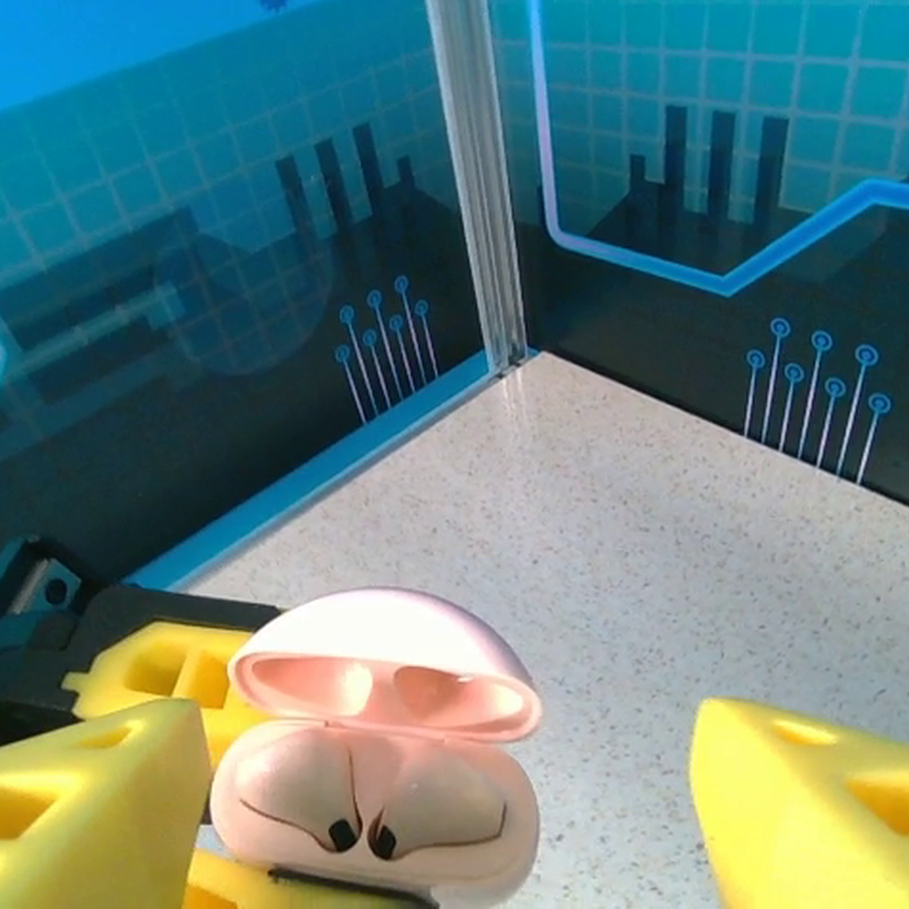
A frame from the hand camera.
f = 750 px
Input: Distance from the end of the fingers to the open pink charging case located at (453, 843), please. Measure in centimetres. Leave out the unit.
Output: 2.1
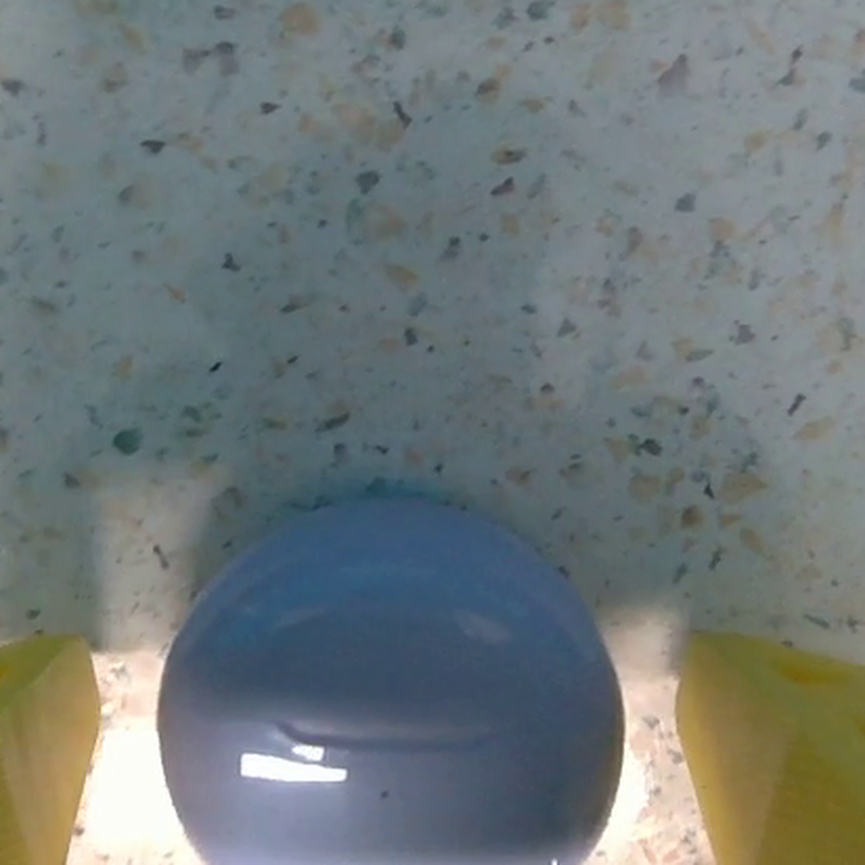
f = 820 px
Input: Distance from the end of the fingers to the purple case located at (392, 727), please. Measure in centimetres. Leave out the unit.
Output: 1.5
